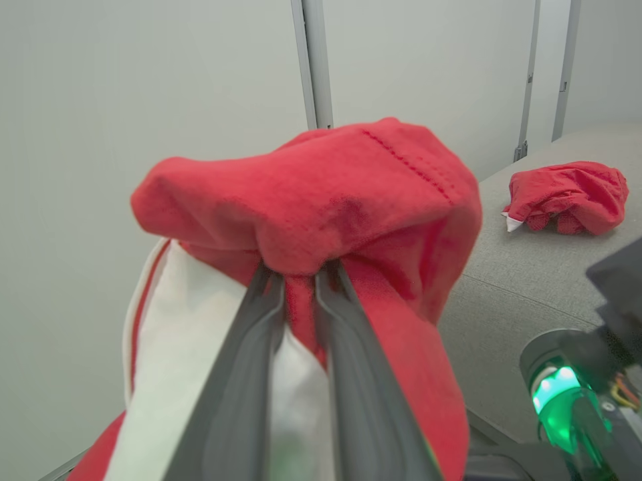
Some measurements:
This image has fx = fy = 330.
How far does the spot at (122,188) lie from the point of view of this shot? 50 cm
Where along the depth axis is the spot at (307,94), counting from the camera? 68 cm
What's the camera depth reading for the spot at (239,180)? 8 cm
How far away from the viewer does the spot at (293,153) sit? 9 cm
